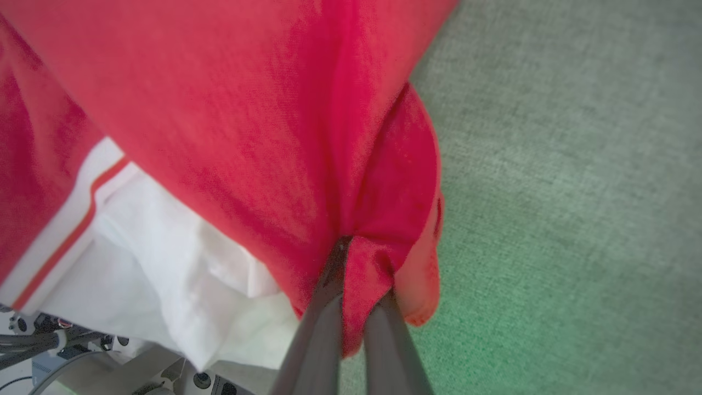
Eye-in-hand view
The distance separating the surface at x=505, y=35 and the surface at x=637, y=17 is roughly 3.5 centimeters.
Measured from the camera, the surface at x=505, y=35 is 7.9 centimeters away.
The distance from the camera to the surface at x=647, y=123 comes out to 7.6 centimeters.
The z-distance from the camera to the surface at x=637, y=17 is 7.0 centimeters.
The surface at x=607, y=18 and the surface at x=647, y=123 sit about 3.3 centimeters from each other.
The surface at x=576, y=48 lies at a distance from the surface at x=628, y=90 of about 2.0 centimeters.
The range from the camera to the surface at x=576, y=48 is 7.6 centimeters.
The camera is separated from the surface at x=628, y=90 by 7.6 centimeters.
